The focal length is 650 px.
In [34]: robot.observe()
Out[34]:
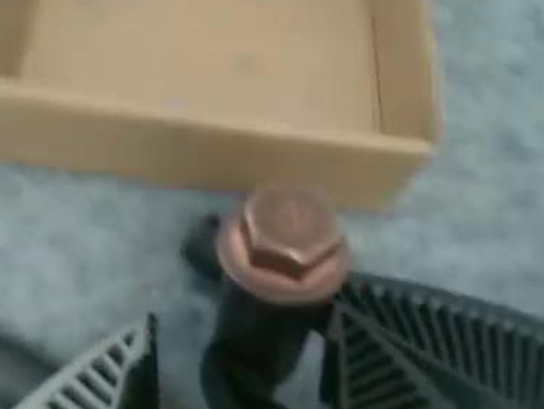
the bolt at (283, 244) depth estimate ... 10.7 centimetres
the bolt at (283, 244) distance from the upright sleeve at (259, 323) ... 1.7 centimetres
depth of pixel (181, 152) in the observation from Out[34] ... 20.5 centimetres
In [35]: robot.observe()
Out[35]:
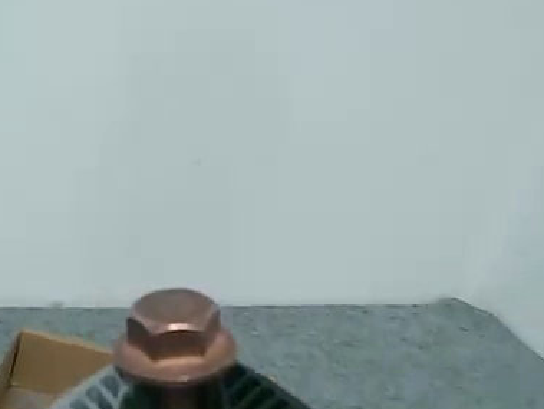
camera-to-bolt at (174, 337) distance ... 10.6 centimetres
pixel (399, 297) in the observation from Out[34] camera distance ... 14.5 centimetres
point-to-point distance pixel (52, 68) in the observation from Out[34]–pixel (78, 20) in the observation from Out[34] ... 2.4 centimetres
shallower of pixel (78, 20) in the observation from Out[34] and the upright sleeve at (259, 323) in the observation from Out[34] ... the upright sleeve at (259, 323) in the observation from Out[34]
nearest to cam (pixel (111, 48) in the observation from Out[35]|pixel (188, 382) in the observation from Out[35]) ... pixel (188, 382) in the observation from Out[35]
